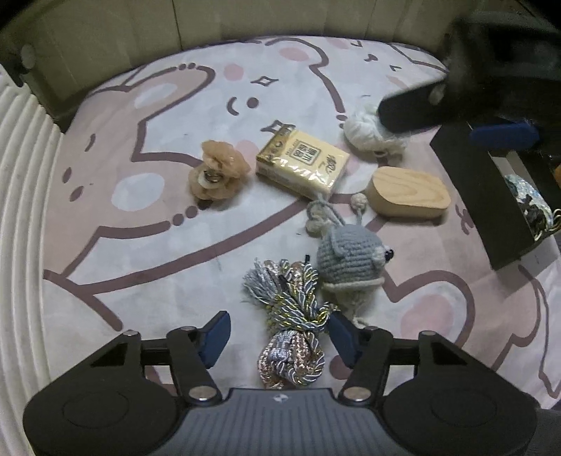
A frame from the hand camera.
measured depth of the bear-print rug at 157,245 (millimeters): 202
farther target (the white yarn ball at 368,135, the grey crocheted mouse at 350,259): white yarn ball
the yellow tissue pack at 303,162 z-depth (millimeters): 212
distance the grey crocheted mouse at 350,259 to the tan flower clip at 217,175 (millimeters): 123
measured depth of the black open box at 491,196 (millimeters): 208
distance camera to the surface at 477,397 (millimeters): 46
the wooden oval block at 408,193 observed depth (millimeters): 217
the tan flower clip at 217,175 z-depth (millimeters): 204
